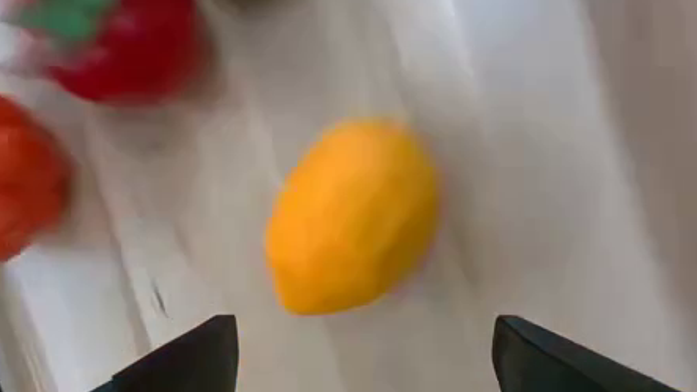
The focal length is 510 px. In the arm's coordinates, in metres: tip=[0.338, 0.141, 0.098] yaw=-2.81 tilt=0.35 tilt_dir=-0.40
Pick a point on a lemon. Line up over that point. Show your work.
Lemon: pixel (354, 216)
Where the gripper would land: (420, 268)
Error right in the image: about -0.017 m
Error up in the image: about 0.024 m
Image right, in the arm's axes = (cos(yaw), sin(yaw)) = (cos(-2.81), sin(-2.81)) = (-0.946, -0.326)
Image up, in the arm's axes = (-sin(yaw), cos(yaw)) = (0.326, -0.946)
Move = error right * image right + error up * image up = -0.017 * (-0.946, -0.326) + 0.024 * (0.326, -0.946) = (0.024, -0.017) m
New position = tip + move = (0.338, 0.141) + (0.024, -0.017) = (0.362, 0.124) m
Distance to move = sqrt(0.024^2 + (-0.017)^2) = 0.029 m
Lined up already (within 0.02 m)? 0.029 >= 0.02, so no
